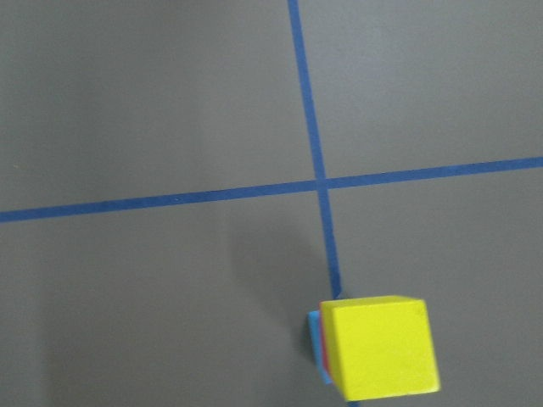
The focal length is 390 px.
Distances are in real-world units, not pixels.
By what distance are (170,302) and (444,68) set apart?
338 millimetres

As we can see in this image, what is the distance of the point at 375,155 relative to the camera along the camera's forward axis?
1.209ft

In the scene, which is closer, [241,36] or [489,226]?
[489,226]

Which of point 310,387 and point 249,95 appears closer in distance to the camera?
point 310,387

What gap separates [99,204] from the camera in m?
0.36

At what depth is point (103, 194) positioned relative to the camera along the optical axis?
0.36m

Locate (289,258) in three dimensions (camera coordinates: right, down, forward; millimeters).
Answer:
(16, 48, 356)

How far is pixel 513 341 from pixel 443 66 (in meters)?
0.26

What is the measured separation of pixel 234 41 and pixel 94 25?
0.454 ft

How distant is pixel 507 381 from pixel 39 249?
0.43m

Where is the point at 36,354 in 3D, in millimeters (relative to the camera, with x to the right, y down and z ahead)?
(-206, 131, 345)

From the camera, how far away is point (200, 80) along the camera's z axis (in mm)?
377

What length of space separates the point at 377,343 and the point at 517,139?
274 mm

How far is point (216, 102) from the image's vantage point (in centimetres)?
37.5

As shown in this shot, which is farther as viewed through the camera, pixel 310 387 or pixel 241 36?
pixel 241 36

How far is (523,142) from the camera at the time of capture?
1.215 feet

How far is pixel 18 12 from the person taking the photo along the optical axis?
0.39 metres

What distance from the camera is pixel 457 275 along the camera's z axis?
1.163 ft

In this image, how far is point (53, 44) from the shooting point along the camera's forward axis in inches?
15.04

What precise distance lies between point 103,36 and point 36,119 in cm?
10.3

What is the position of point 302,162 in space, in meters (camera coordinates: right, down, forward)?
(0.029, -0.040, 0.367)
